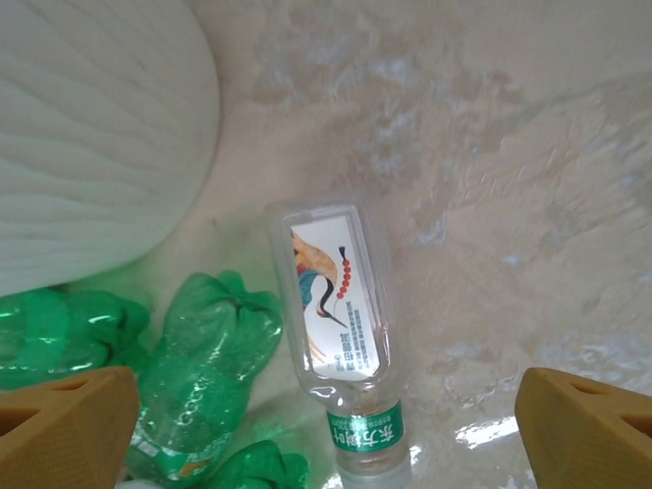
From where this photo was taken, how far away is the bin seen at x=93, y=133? Approximately 14.5 centimeters.
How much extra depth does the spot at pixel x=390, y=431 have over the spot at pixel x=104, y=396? Estimated 12.1 centimeters.
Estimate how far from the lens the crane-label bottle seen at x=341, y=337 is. Depth: 18.4 centimeters.
